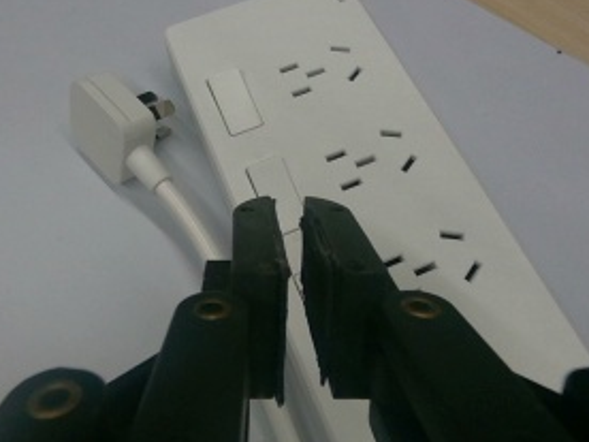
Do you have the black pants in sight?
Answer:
no
Compare the switch at (272, 182) with pixel (310, 24): which one is closer to the camera?
Answer:
switch at (272, 182)
Depth reading at pixel (355, 65), in centimetres? Number only.
Answer:
18.9
Say whether pixel (58, 201) is located less than 8cm from the camera that shot this.
Answer:
no
